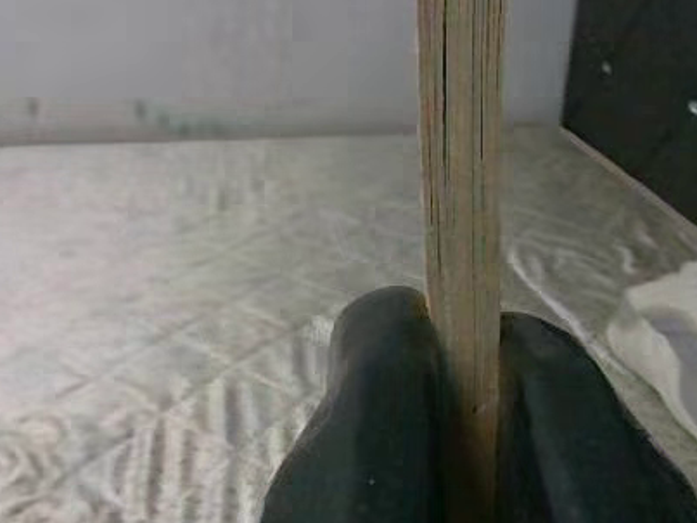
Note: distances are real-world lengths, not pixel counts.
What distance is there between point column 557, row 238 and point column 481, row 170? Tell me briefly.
approx 964 mm

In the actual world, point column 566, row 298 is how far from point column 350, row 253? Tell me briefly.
roughly 294 mm

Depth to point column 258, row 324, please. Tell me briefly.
Point column 258, row 324 sits about 810 mm away.

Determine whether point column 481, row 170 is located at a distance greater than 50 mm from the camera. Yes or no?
yes

